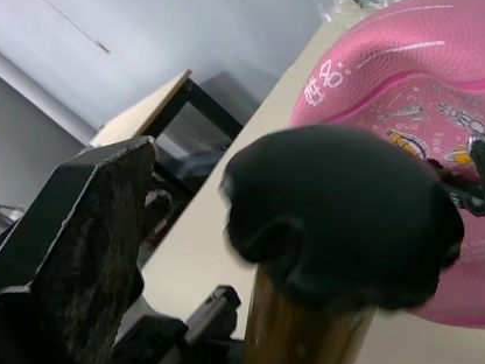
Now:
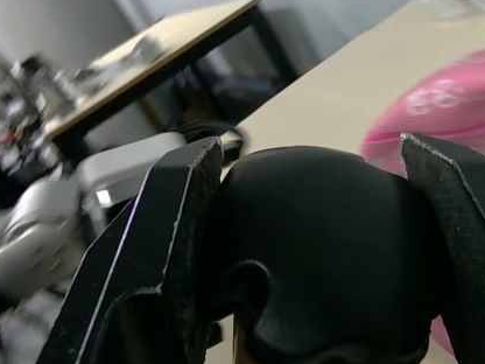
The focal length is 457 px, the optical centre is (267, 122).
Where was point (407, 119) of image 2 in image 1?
[311, 111]
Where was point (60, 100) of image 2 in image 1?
hidden
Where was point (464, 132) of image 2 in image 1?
[363, 103]
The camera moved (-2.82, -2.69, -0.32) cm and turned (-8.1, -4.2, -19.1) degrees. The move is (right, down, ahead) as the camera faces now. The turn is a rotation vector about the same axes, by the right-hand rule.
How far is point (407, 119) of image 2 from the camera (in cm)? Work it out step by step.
Same point in image 1: (311, 111)
Lens distortion: small
Without the rotation = (311, 111) rotated by (8.1, 4.2, 19.1) degrees = (357, 68)
Disparity in y = 68 - 119 = -51 px
Pixels from centre = 68 - 122 = -54 px
Depth = (focal length · move down - pixels from centre · move ahead) / disparity = (457 · (-2.69) - (-54) · (-0.32)) / (-51) = (-1229.33 - 17.28) / (-51) = -1246.61 / (-51) = 24.4 cm
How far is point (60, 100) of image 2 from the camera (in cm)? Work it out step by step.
Same point in image 1: hidden, so can't triangulate
Estimated depth ≈ 136.5 cm
